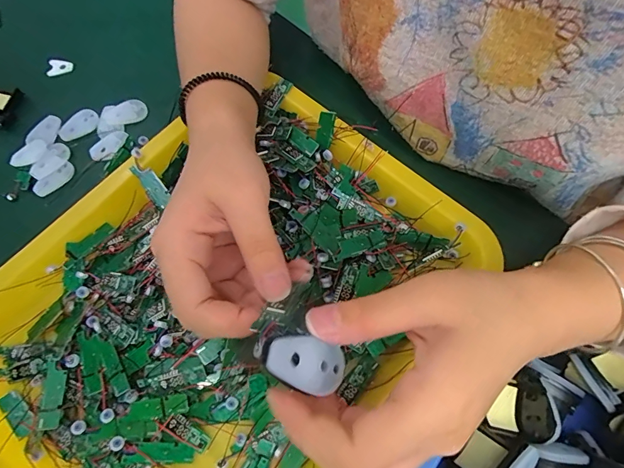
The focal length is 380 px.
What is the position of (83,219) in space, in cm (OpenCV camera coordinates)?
(-16.8, -1.0, 27.9)

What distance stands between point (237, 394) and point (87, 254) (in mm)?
148

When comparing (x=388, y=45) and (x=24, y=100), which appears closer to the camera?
(x=388, y=45)

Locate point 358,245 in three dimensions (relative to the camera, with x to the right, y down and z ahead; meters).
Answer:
(0.032, 0.008, 0.265)

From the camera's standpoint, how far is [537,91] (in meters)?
0.207

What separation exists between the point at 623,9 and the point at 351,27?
141mm

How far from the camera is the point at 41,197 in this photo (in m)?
0.315

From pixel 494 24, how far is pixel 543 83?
0.136 feet

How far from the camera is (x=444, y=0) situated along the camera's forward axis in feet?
0.650

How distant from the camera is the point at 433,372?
14.0 centimetres

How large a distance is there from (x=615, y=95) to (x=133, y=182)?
0.995 feet

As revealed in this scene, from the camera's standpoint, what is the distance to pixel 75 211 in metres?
0.278

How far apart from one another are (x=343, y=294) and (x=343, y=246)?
1.30 inches

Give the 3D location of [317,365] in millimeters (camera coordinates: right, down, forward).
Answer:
(2, 52, 151)

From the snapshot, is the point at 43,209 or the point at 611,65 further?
the point at 43,209

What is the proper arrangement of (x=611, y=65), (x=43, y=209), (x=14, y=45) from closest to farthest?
(x=611, y=65) < (x=43, y=209) < (x=14, y=45)

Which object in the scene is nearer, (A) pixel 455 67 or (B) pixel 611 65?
(B) pixel 611 65

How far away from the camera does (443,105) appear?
247mm

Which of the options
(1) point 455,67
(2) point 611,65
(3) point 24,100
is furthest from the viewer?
(3) point 24,100

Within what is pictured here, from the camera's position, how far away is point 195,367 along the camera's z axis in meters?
0.249

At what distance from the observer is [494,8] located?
18.8cm

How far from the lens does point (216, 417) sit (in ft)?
0.811

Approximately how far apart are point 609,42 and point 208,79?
207 millimetres
